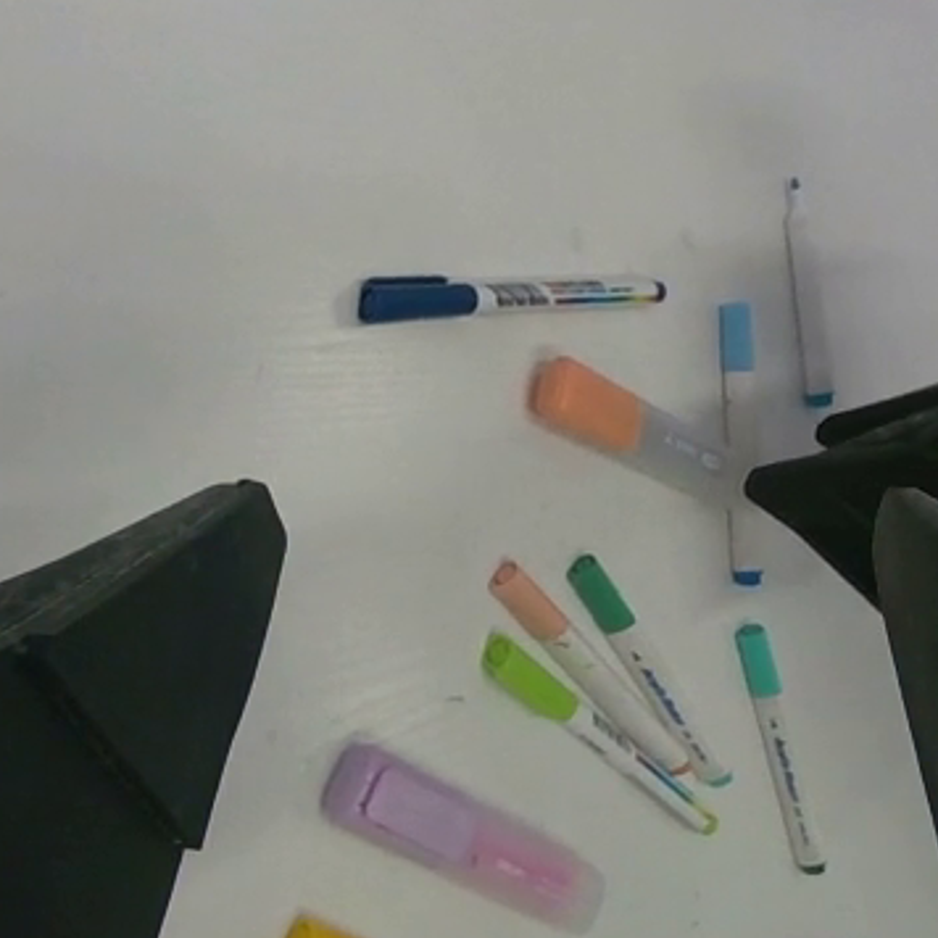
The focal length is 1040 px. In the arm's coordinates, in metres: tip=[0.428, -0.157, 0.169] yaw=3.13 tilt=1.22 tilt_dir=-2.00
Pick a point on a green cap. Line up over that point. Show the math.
Green cap: at (588, 580)
Going straight down, the gripper lands at: (123, 515)
Offset right in the picture ≈ 0.164 m
Offset up in the picture ≈ -0.020 m
Picture right, in the arm's axes = (cos(yaw), sin(yaw)) = (cos(3.13), sin(3.13)) = (-1.000, 0.012)
Picture up, in the arm's axes = (-sin(yaw), cos(yaw)) = (-0.012, -1.000)
Move = offset right * picture right + offset up * picture up = 0.164 * (-1.000, 0.012) + (-0.020) * (-0.012, -1.000) = (-0.164, 0.022) m
Goal = tip + move = (0.428, -0.157) + (-0.164, 0.022) = (0.264, -0.135) m
Distance to move = sqrt((-0.164)^2 + 0.022^2) = 0.165 m
Lined up before moving (within 0.02 m)? 0.165 >= 0.02, so no
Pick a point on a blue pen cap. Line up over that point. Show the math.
Blue pen cap: at (754, 644)
Going straight down, the gripper lands at: (123, 515)
Offset right in the picture ≈ 0.268 m
Offset up in the picture ≈ -0.050 m
Picture right, in the arm's axes = (cos(yaw), sin(yaw)) = (cos(3.13), sin(3.13)) = (-1.000, 0.012)
Picture up, in the arm's axes = (-sin(yaw), cos(yaw)) = (-0.012, -1.000)
Move = offset right * picture right + offset up * picture up = 0.268 * (-1.000, 0.012) + (-0.050) * (-0.012, -1.000) = (-0.267, 0.053) m
Goal = tip + move = (0.428, -0.157) + (-0.267, 0.053) = (0.161, -0.104) m
Distance to move = sqrt((-0.267)^2 + 0.053^2) = 0.272 m
Lined up before moving (within 0.02 m)? 0.272 >= 0.02, so no
